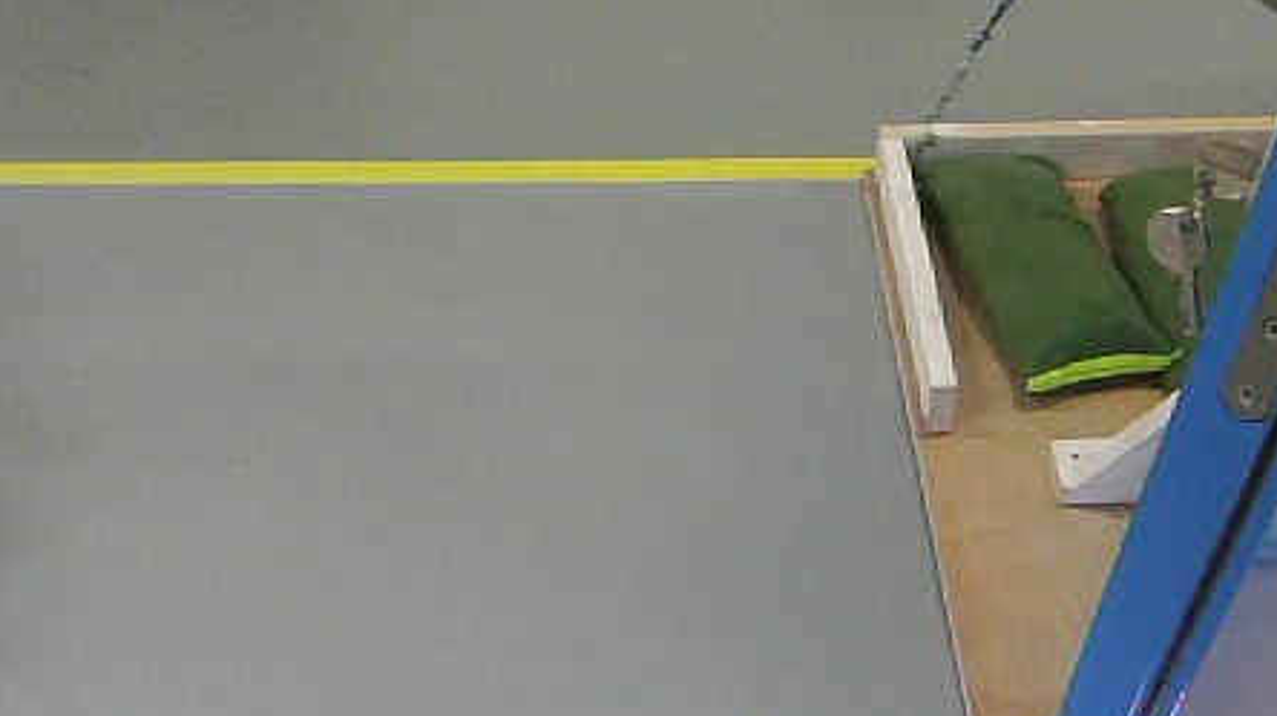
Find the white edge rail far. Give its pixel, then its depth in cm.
(1120, 148), 206.3 cm
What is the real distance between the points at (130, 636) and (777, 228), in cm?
103.7
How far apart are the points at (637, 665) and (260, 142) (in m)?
1.172
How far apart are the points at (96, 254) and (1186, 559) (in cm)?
189.0
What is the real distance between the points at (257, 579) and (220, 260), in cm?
61.8
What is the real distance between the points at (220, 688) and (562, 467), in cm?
48.8
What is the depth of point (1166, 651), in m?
0.662
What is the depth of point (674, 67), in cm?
233.7
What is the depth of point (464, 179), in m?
2.110
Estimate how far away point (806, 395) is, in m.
1.832
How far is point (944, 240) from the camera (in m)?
1.969
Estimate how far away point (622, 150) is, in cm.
216.8
